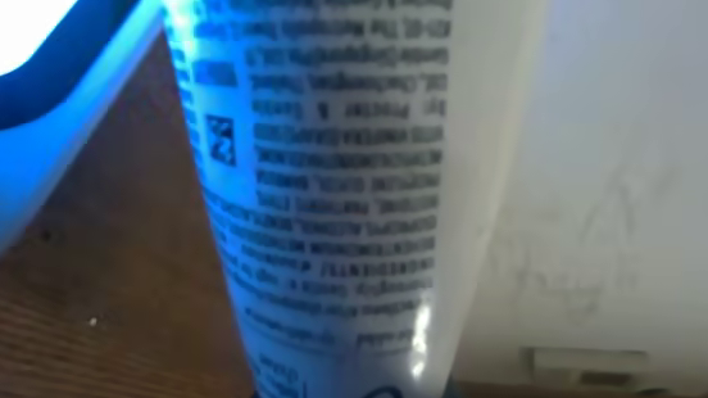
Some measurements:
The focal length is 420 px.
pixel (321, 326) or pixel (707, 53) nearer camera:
Pixel (321, 326)
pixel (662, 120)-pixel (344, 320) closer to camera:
Pixel (344, 320)
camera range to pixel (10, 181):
0.06 m
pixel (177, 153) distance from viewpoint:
0.18 m
